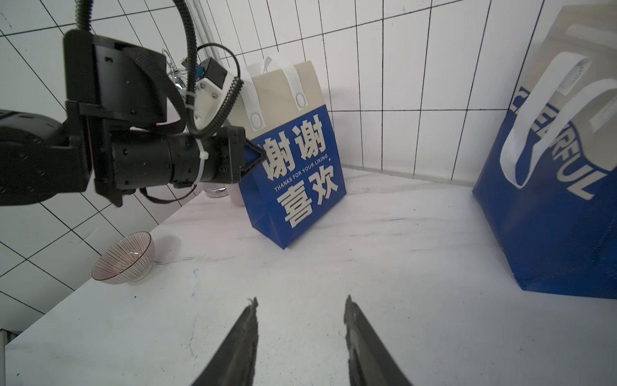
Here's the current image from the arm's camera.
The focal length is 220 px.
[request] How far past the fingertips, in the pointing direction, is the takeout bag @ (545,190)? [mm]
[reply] Approx. 150 mm
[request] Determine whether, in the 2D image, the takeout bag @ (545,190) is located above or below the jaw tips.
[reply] Above
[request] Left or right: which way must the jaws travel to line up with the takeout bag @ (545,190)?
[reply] Right
